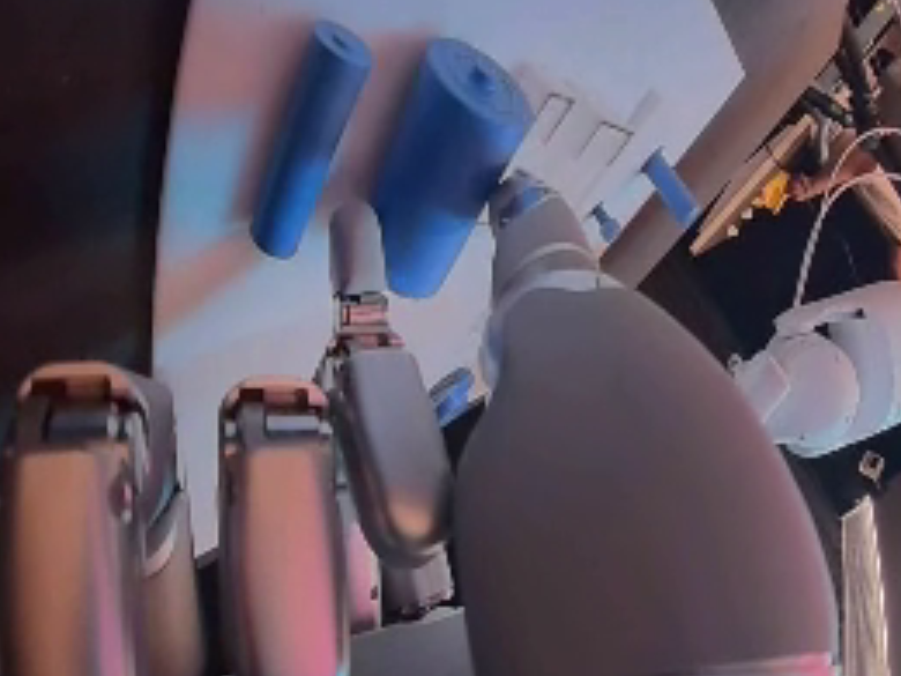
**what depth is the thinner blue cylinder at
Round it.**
4 inches

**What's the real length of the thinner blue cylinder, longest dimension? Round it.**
2 inches

